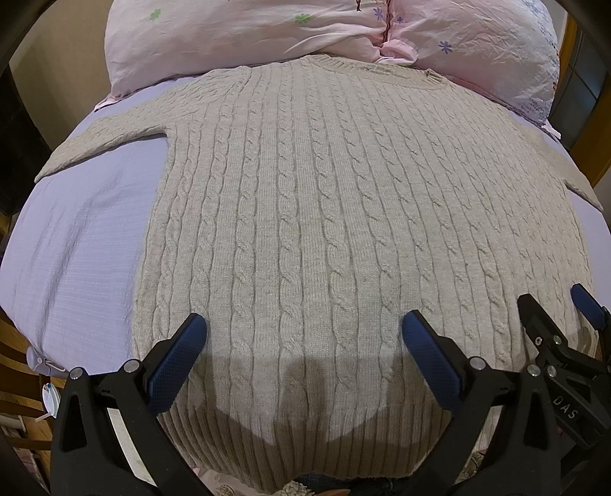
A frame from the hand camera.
Operator: Looking at this photo, what's the depth of point (496,174) in cm?
Robot: 17.0 cm.
Operator: Please determine how far apart point (454,317) and point (254,51) are. I need it in cm.
Robot: 38.4 cm.
Operator: Checking: how far is point (455,280) from my camera right now in cm?
Robot: 12.6 cm.
Operator: What's the distance from my viewpoint to point (254,51) in cm?
Robot: 24.1 cm.
Operator: From the camera, how far is point (135,113) in cm?
Robot: 21.5 cm.
Operator: Tell me the distance from the viewpoint to point (296,364). I need it in cm.
Robot: 10.7 cm.
Operator: So which is further, point (454,317) or point (391,417)?
Robot: Point (454,317).
